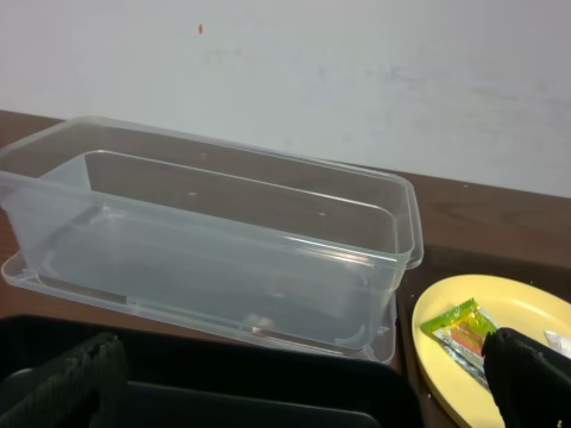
depth at point [559, 313] (centimeters) ... 33.7
depth at point [541, 186] (centimeters) ... 59.1
depth at point [317, 146] (centimeters) ... 60.3
depth at point [435, 409] (centimeters) ... 26.2
depth at point [13, 168] (centimeters) ... 30.5
depth at point [488, 394] (centimeters) ... 27.4
3D dist point [13, 168] to point [317, 146] (centimeters) ... 40.1
